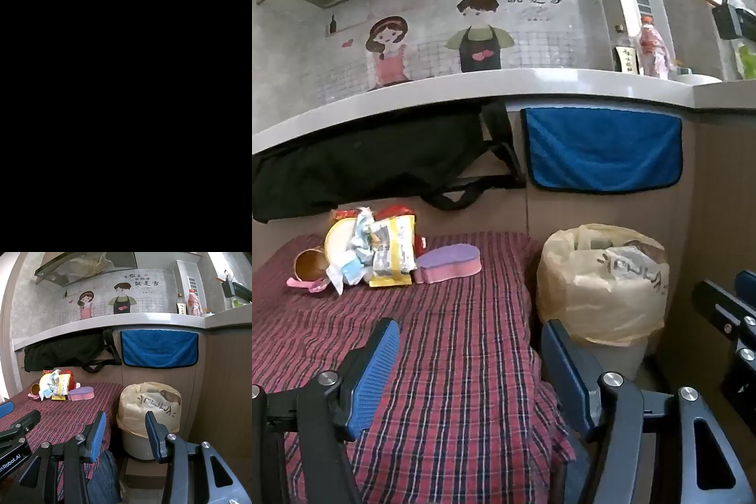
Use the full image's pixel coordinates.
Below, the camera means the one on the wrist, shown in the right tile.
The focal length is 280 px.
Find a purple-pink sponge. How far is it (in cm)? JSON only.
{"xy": [450, 263], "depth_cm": 42.3}
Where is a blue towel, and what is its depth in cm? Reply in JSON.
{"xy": [603, 149], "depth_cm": 48.0}
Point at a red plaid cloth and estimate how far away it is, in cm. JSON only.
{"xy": [442, 351], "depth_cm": 28.6}
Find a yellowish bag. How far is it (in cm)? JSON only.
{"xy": [600, 287], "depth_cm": 35.6}
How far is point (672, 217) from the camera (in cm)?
51.7
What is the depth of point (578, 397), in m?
0.070
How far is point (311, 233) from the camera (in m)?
0.655
